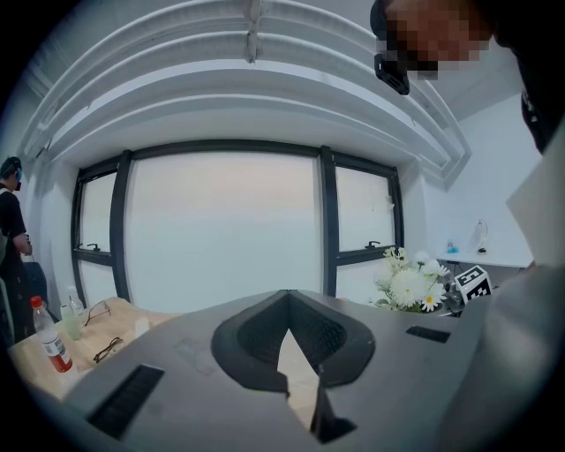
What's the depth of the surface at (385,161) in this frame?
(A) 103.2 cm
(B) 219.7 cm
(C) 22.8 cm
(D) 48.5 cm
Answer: A
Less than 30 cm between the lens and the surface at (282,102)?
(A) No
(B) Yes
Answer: A
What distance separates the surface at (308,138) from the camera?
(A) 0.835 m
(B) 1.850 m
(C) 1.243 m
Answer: A
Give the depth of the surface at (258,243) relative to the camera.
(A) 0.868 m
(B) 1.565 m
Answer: A
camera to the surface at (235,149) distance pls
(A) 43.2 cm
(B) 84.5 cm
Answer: B
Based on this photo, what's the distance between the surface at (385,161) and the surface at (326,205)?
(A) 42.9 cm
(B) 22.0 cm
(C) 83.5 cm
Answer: C
